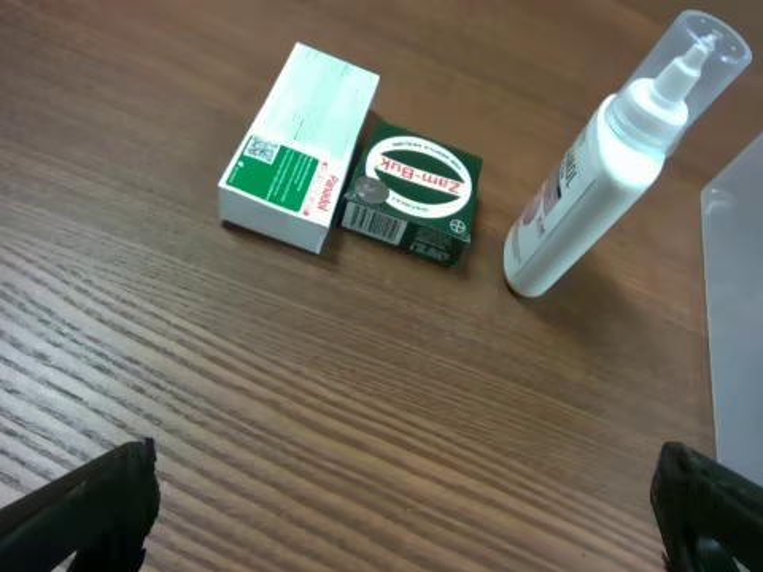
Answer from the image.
Query: Determine the physical width of the white-and-green box located at (301, 146). (in cm) Format: JSON
Result: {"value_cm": 5.1}
